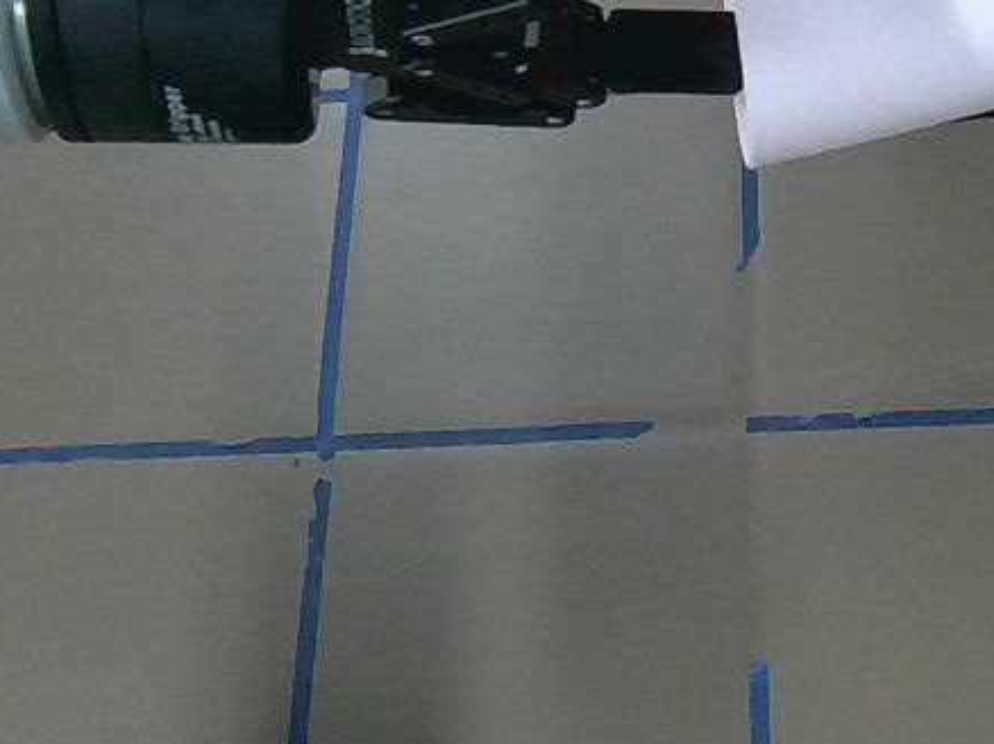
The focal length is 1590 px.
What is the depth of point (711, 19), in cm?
43.4
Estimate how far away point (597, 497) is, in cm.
86.9
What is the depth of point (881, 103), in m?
0.42
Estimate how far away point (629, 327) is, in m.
0.91
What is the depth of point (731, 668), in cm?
82.8
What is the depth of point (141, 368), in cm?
92.3
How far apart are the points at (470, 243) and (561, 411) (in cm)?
12.6
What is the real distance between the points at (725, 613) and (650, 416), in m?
0.13
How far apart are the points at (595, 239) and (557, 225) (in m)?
0.03
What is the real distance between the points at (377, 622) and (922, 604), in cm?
29.0
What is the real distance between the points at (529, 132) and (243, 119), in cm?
62.9
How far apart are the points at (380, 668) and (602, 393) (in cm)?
19.5
